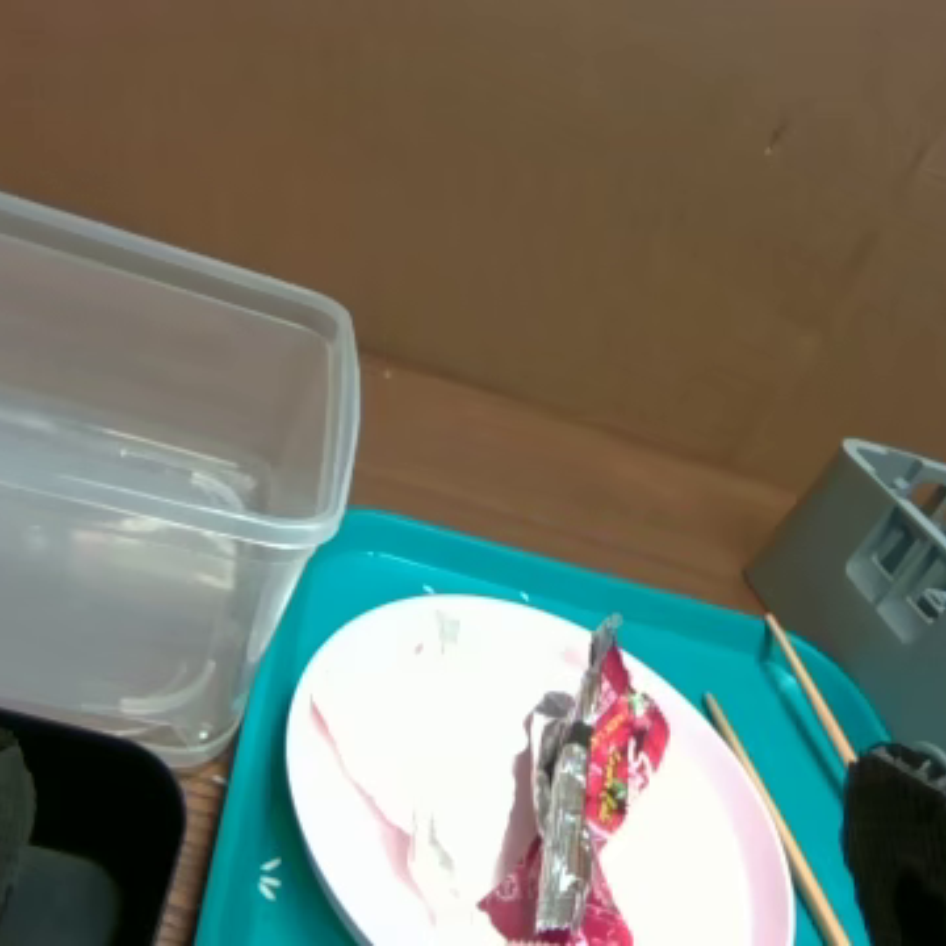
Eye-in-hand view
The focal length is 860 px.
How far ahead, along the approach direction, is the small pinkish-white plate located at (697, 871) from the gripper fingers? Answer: ~14.4 centimetres
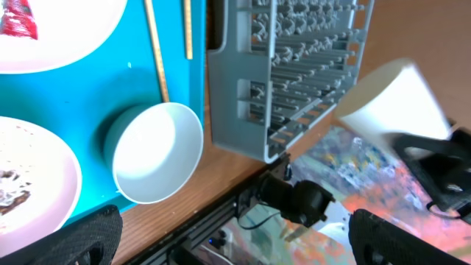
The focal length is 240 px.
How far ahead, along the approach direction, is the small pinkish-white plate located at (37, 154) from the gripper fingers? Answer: ~9.9 centimetres
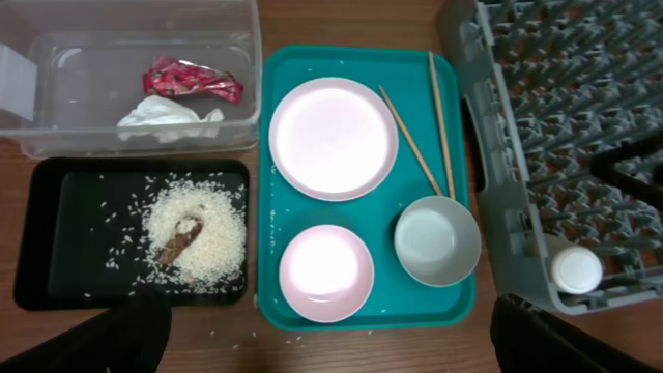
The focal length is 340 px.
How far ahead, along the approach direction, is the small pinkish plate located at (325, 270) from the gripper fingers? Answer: ~29.6 centimetres
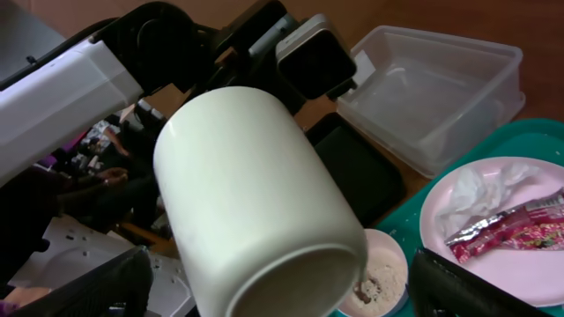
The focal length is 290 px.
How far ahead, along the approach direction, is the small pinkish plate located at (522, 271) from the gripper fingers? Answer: ~16.1 centimetres
